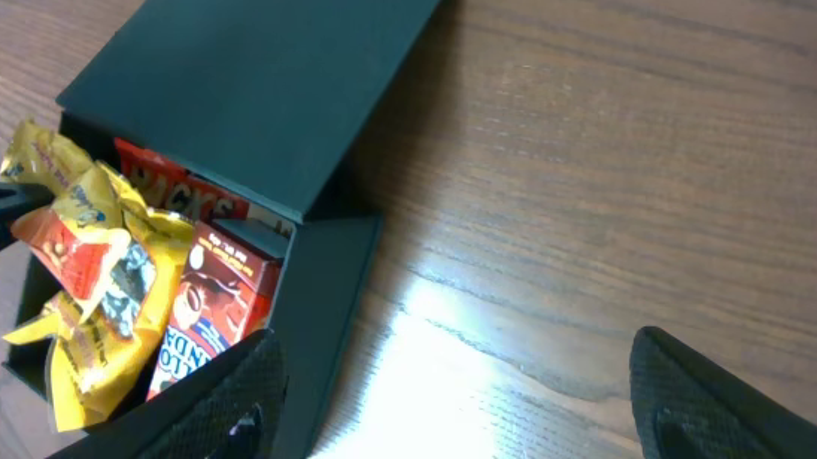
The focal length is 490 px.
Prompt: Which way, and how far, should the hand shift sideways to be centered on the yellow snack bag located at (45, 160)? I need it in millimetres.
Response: left: 224

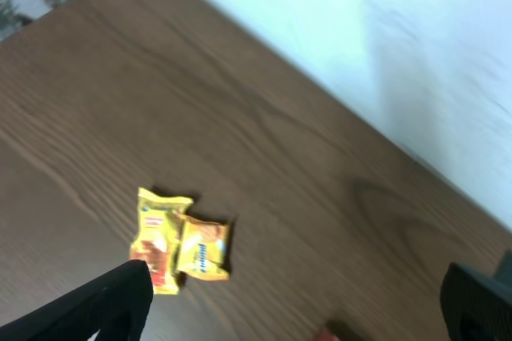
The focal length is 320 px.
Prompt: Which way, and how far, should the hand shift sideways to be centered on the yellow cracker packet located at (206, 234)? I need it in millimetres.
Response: left: 106

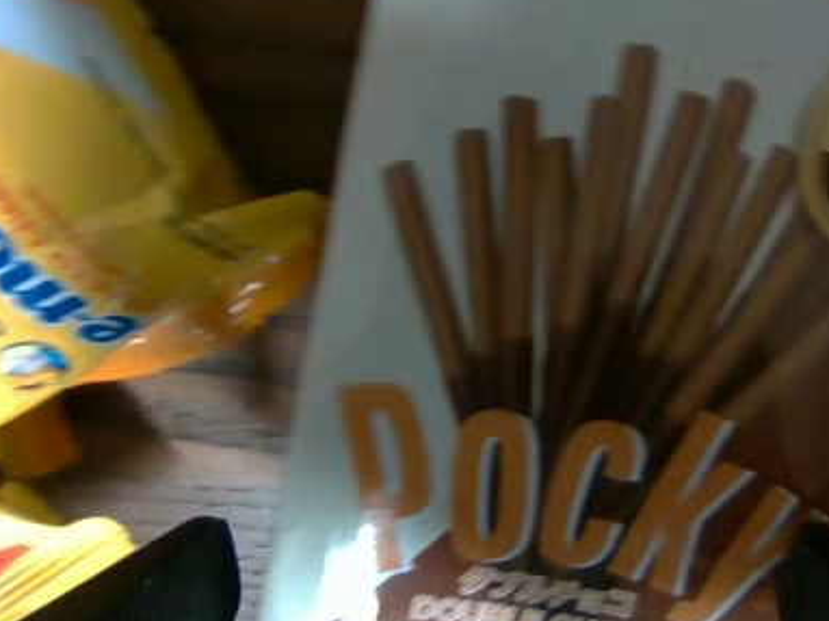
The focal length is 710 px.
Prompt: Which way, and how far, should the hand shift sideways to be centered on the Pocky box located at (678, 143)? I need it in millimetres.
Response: right: 20

